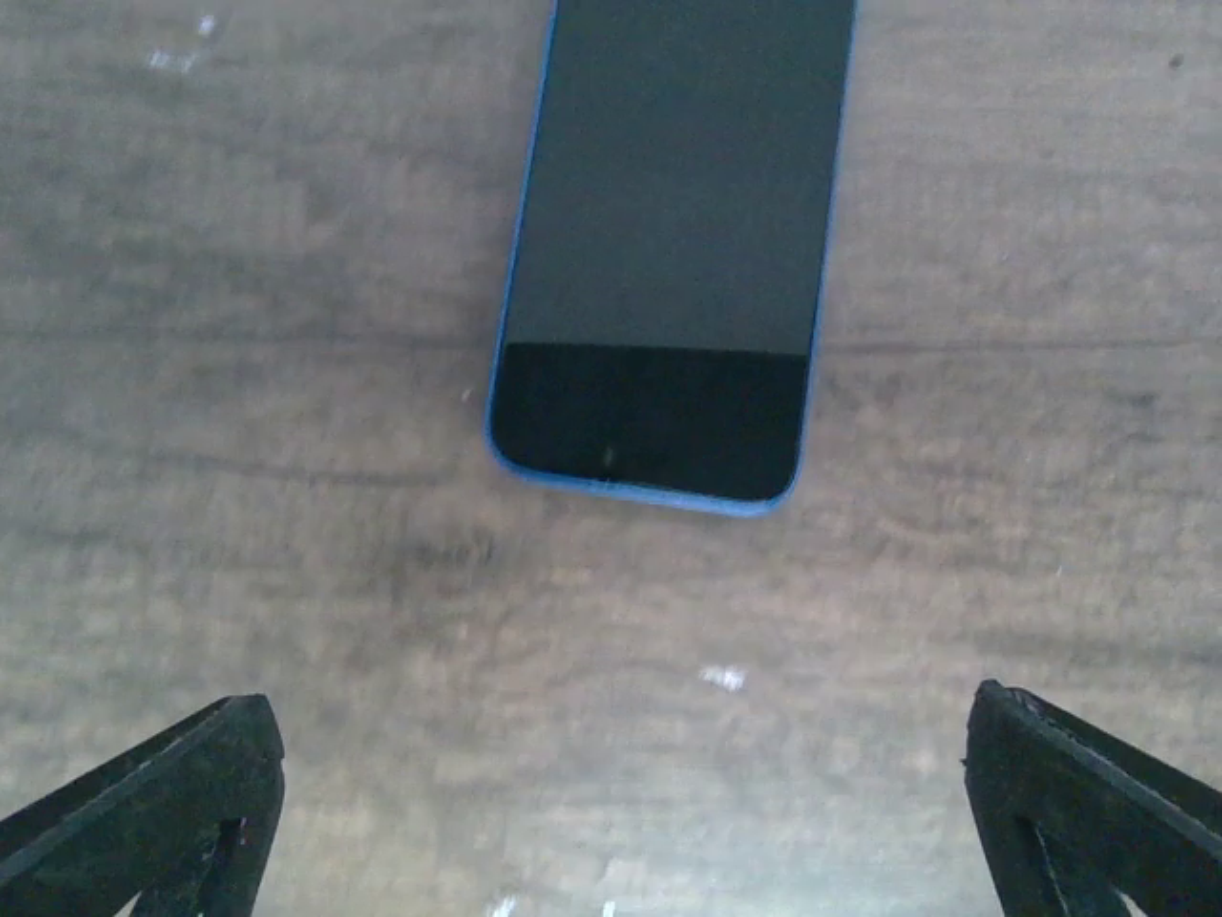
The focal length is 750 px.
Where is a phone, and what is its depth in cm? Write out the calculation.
Pixel: (655, 363)
Edges: (518, 216), (824, 262)
Size in pixels = sqrt((824 - 518)^2 + (262 - 216)^2) = 309 px
Physical size ≈ 7.1 cm
Depth = focal length * physical size / size in pixels = 750 * 7.1 / 309 = 17.2 cm
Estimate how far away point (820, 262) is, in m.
0.172
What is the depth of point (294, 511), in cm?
17.1
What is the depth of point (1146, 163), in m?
0.185
